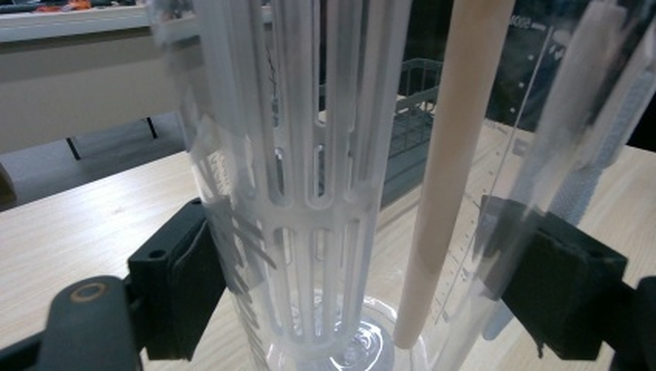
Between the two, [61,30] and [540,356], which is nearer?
[540,356]

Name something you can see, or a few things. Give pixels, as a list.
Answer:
- pitcher [325,194]

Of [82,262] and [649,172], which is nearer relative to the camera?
[82,262]

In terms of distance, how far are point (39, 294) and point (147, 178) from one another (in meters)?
0.168

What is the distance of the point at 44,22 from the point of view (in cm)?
109.0

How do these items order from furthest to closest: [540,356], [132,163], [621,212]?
1. [132,163]
2. [621,212]
3. [540,356]

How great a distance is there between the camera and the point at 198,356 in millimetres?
215

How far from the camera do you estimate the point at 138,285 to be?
6.6 centimetres

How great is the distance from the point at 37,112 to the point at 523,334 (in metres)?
1.581

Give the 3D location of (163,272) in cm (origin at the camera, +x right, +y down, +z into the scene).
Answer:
(-3.2, 1.7, 6.5)

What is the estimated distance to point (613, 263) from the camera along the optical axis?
0.207 feet

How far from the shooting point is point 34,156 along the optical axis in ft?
6.132

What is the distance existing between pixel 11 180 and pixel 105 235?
1.920 meters

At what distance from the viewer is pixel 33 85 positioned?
116.6 cm

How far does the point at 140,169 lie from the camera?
0.414 meters

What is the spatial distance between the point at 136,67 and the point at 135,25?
16.5 centimetres

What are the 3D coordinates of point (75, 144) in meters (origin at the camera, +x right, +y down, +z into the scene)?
(-1.521, -0.249, 2.000)

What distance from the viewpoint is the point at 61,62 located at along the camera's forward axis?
1.187 m
